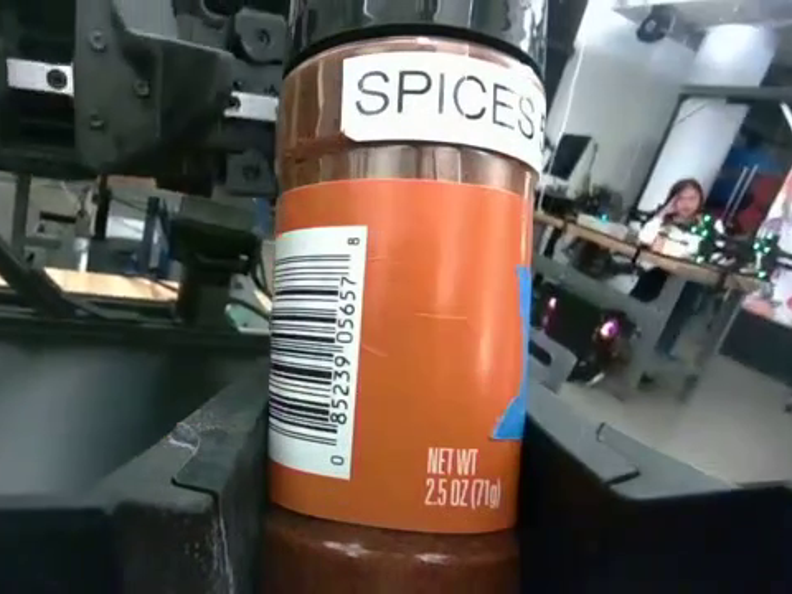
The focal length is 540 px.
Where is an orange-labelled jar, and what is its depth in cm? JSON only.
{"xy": [403, 282], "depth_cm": 7.6}
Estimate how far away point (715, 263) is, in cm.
302.8
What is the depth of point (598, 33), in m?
4.695
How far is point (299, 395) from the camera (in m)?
0.081
